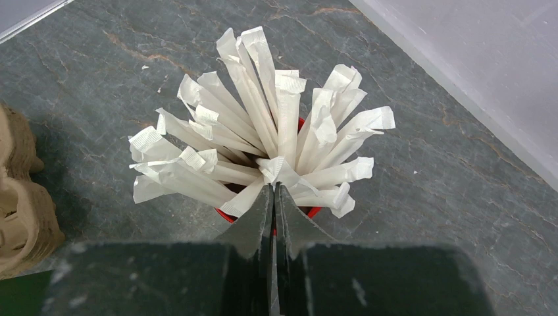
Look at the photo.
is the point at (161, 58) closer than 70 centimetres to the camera yes
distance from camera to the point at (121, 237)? Its depth is about 36.7 centimetres.
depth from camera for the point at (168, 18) 45.2 centimetres, roughly.
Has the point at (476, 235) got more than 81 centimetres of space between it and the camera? no
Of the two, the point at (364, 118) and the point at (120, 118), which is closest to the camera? The point at (364, 118), it seems.
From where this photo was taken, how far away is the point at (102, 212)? 37.6 centimetres or so.
